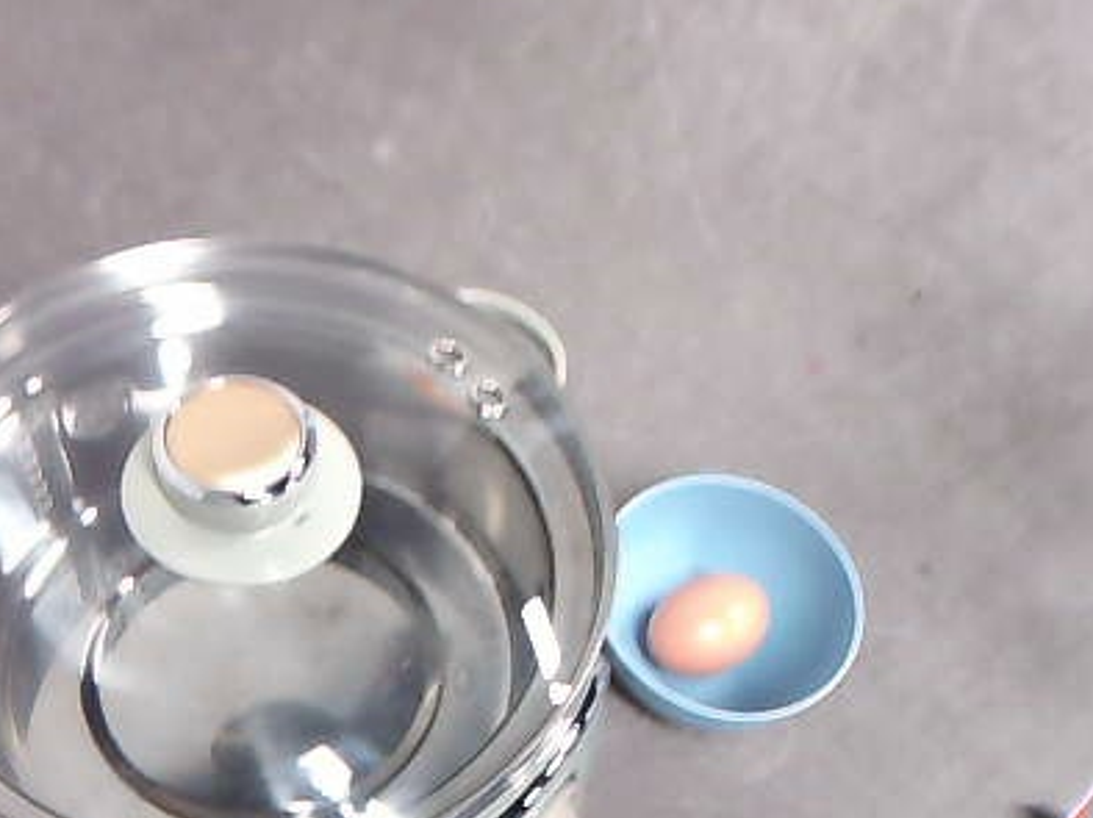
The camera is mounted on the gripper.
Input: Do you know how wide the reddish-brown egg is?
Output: approximately 5 cm
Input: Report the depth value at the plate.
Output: approximately 56 cm
